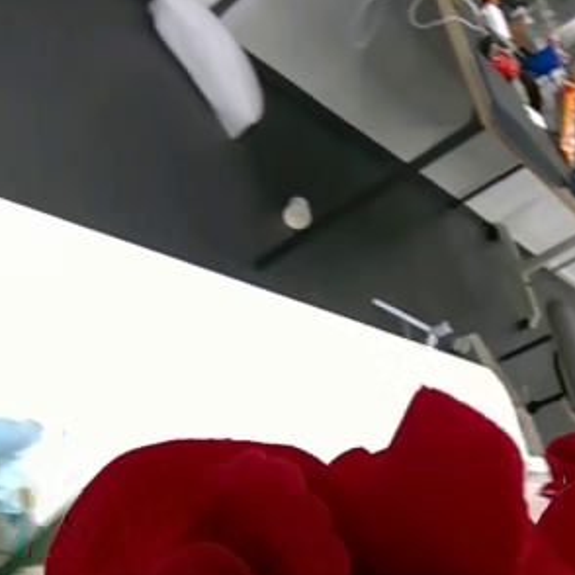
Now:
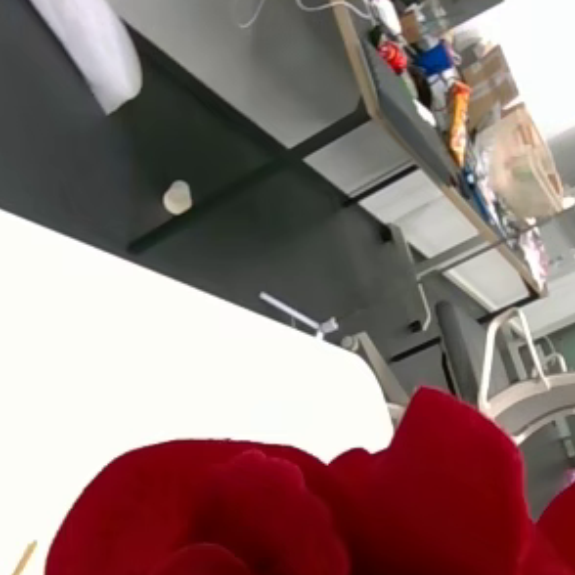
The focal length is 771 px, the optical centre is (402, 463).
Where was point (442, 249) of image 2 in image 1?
[550, 245]
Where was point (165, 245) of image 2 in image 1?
[287, 260]
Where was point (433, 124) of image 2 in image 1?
[543, 126]
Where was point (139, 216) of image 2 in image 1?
[262, 234]
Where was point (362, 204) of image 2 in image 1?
[468, 204]
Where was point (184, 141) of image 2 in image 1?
[301, 158]
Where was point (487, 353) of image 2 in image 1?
out of view
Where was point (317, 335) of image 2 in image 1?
[429, 338]
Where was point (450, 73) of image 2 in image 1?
[559, 72]
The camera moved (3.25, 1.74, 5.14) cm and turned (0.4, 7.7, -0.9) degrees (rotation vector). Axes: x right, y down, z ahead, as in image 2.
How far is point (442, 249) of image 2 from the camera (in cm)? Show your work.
Same point in image 1: (550, 245)
Lens distortion: small
With the camera's turn undone = (550, 245) rotated by (-0.4, -7.7, 0.9) degrees = (448, 256)
Parallax in y = 256 − 249 = 7 px, too small to triangulate
Estimated depth ≈ 414.6 cm
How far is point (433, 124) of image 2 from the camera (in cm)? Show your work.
Same point in image 1: (543, 126)
Lens distortion: small
With the camera's turn undone = (543, 126) rotated by (-0.4, -7.7, 0.9) degrees = (443, 139)
Parallax in y = 139 − 124 = 15 px
Pixels from centre = 139 − 463 = -324 px
Depth = (focal length × move down − pixels from centre × move ahead) ÷ parallax = (771 × 1.74 − (-324) × 5.14) ÷ 15 = (1341.54 − (-1665.36)) ÷ 15 = 3006.9 ÷ 15 = 200.5 cm
